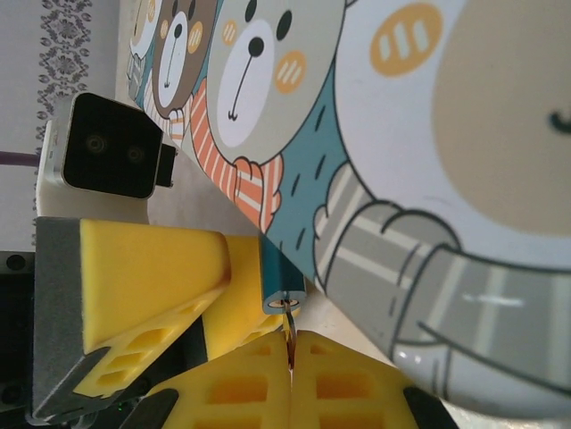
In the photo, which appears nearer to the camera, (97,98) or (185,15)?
(185,15)

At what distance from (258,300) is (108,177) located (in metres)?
0.091

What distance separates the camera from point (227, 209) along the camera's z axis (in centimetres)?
23.1

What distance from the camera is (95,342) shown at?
78 millimetres

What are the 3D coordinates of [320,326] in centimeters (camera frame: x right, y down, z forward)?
(1.5, 4.8, 15.5)

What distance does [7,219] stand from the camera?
1.857ft

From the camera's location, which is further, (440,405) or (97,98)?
(97,98)

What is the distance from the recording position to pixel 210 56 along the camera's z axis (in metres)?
0.079

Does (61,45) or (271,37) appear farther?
(61,45)

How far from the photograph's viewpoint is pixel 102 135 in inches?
6.06

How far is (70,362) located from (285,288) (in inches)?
2.18

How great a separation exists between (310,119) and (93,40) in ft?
2.359

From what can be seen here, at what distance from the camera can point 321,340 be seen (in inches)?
3.28

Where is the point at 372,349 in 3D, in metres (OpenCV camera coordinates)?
(0.033, 0.049, 0.131)

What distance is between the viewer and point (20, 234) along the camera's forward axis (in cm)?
57.8

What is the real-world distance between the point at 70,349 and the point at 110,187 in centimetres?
9.3

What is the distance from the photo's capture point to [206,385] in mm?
66

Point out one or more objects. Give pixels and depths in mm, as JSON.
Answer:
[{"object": "key", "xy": [289, 323], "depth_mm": 98}]
